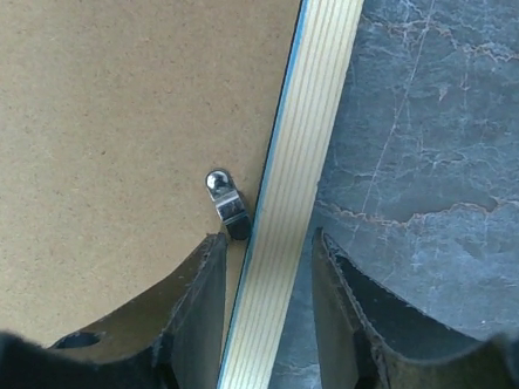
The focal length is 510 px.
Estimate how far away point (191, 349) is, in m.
0.087
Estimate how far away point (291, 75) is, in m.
0.146
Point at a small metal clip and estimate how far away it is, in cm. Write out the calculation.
Pixel: (230, 203)
Edges: (214, 170), (245, 238)
Apparent size = sqrt((245 - 214)**2 + (238 - 170)**2) = 75 px
Real size ~ 2.3 cm
Distance = focal length * real size / apparent size = 510 * 2.3 / 75 = 15.6 cm
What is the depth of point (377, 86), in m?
0.158
